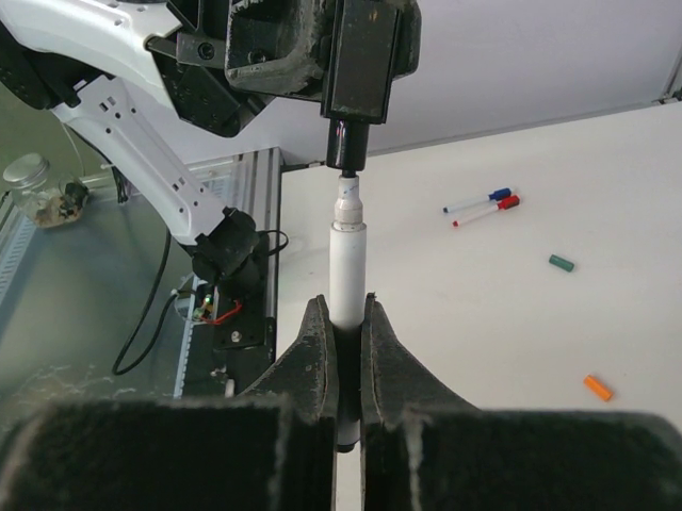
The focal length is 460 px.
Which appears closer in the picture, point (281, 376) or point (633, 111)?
point (281, 376)

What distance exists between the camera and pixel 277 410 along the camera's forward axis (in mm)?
36

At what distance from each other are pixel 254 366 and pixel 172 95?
38.4 centimetres

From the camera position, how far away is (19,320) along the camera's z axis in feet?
2.392

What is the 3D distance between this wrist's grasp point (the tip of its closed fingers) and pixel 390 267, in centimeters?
51.1

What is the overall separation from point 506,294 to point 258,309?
1.104ft

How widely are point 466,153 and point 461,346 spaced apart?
14.04 inches

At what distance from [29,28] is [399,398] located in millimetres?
425

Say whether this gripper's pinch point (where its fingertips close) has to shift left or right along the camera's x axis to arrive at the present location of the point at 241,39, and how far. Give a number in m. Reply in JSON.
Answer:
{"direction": "left", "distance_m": 0.036}

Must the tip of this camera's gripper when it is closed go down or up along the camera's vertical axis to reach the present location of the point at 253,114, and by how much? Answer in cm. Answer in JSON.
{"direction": "up", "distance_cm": 11.1}

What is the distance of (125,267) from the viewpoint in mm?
755

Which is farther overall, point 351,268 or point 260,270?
point 260,270

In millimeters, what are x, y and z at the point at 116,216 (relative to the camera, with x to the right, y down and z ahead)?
(-403, -70, 838)

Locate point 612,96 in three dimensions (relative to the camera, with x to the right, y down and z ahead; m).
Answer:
(0.495, -0.290, 0.815)

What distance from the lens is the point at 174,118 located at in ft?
2.680

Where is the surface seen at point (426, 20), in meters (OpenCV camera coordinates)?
(0.132, -0.360, 0.697)

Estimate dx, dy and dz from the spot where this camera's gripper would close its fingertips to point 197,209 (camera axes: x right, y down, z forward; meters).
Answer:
(-0.170, -0.071, 0.390)

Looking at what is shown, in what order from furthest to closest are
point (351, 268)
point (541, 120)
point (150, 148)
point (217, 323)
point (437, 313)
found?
point (541, 120) → point (217, 323) → point (437, 313) → point (150, 148) → point (351, 268)

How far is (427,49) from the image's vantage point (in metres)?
0.732

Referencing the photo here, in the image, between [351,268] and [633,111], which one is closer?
[351,268]

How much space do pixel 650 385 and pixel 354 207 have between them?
0.536 m

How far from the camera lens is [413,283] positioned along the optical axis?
63.2 cm

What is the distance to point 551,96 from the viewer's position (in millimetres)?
810

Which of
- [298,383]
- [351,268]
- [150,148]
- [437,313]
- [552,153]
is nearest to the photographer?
[298,383]

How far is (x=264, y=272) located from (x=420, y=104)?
0.407 m

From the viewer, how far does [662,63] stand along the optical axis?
2.511 ft

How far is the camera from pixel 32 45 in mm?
375
